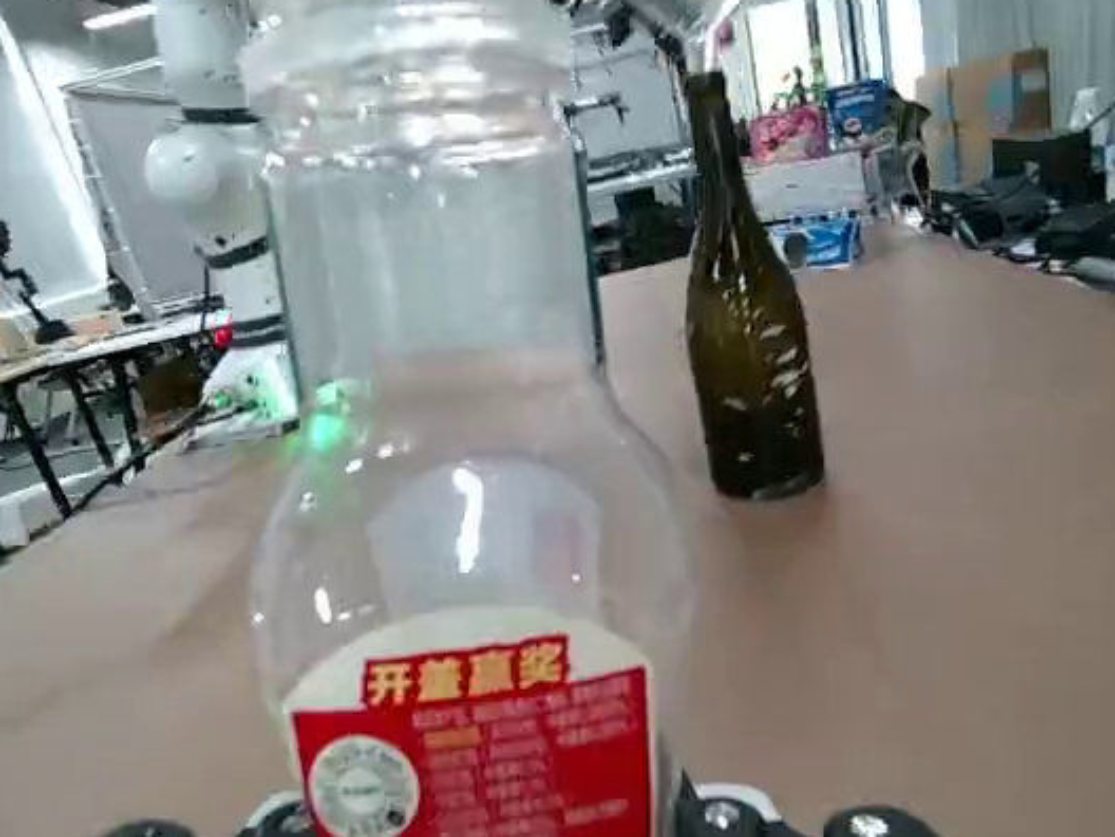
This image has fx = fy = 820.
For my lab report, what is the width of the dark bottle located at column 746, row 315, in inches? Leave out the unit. 2.7
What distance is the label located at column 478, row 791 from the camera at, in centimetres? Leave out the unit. 9.0
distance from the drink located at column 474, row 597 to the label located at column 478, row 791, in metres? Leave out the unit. 0.022
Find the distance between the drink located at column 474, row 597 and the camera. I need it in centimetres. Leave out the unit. 8.7
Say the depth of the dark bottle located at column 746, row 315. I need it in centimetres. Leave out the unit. 55.8
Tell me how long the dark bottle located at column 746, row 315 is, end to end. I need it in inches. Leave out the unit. 11.4
